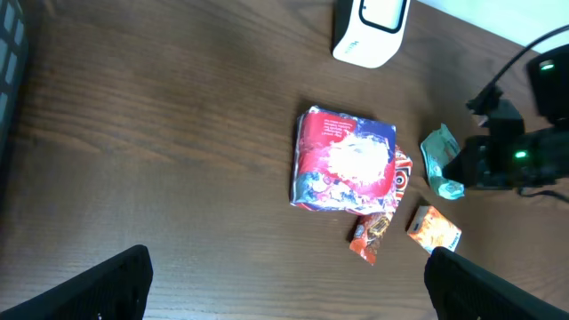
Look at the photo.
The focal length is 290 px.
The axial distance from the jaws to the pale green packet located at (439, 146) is 349 mm.
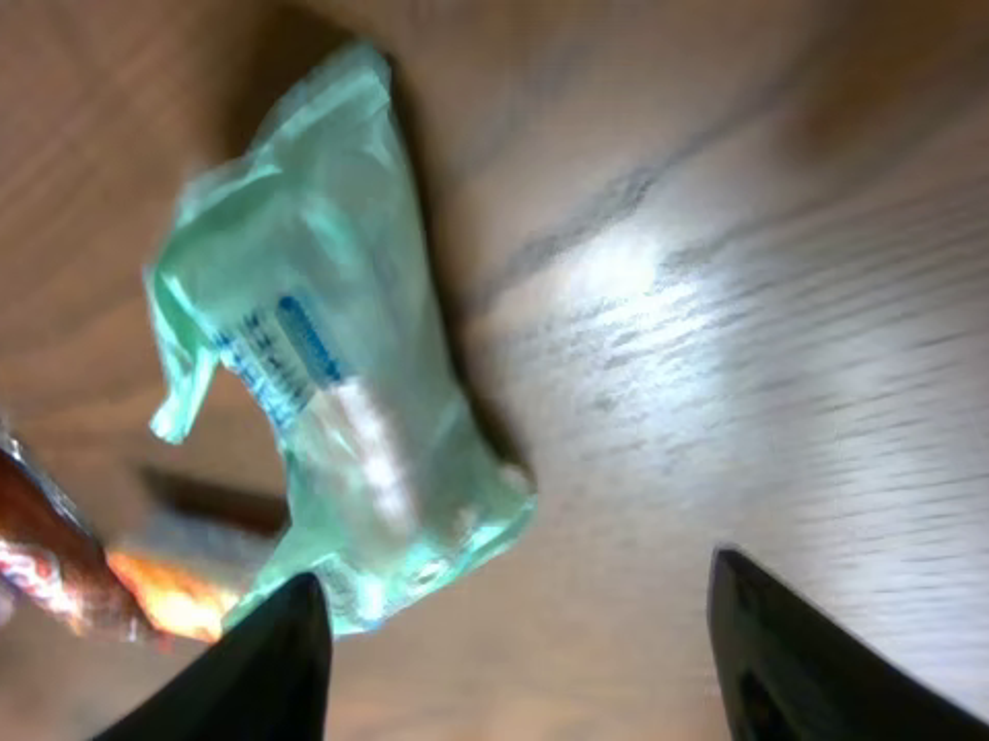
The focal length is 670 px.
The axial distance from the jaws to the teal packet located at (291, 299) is 48 mm.
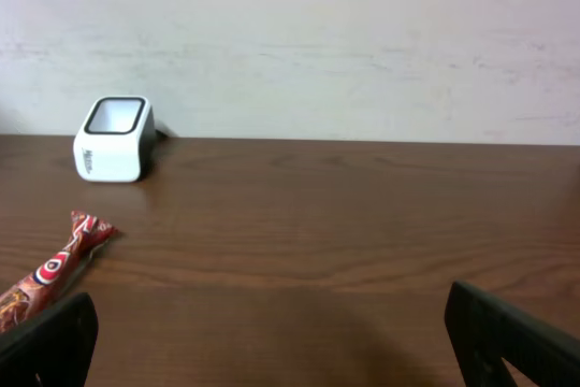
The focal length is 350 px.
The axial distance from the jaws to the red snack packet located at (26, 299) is 134 mm.
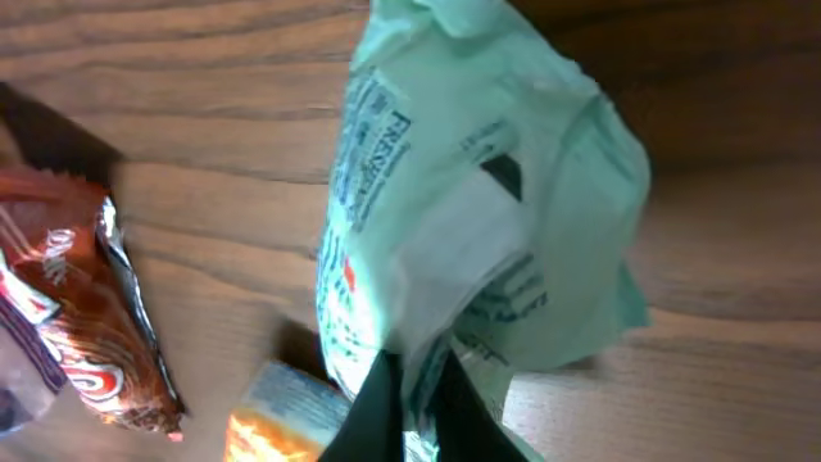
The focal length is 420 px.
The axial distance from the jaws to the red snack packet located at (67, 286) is 36 mm.
